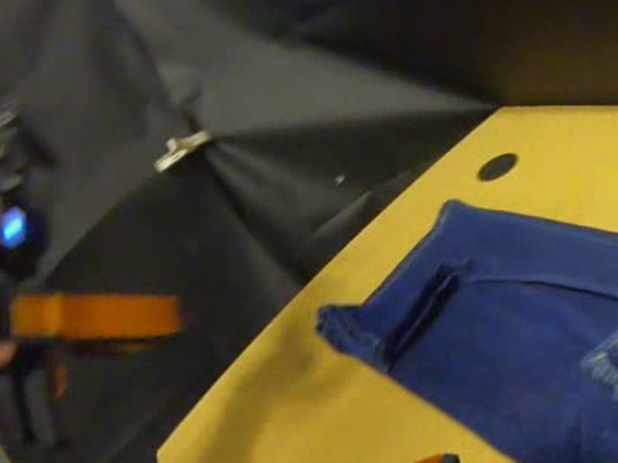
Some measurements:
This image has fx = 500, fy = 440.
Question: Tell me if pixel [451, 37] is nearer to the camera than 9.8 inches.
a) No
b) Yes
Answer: a

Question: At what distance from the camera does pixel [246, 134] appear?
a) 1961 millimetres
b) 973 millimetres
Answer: b

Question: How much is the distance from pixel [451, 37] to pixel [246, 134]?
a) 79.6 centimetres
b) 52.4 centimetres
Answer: b

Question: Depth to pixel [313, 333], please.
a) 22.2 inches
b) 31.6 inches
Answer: a

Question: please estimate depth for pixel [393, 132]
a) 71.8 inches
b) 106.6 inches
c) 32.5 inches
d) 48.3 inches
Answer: c

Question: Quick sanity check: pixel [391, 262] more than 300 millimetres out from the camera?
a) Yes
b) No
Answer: a

